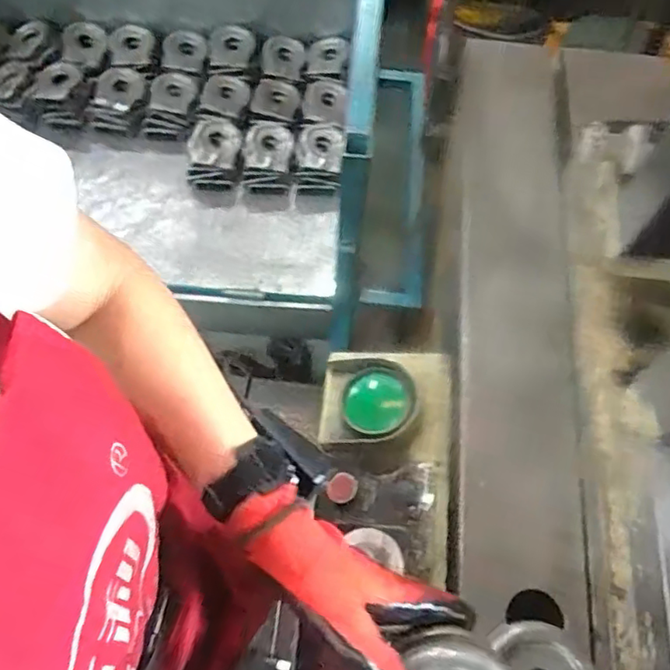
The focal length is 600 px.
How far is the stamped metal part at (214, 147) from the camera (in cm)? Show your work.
Edge pixels: (186, 143), (242, 143)
Physical size ≈ 11.3 cm
Size in the image = 242 − 186 = 56 px
Distance = focal length × physical size ÷ size in the image = 600 × 11.3 ÷ 56 = 121.1 cm
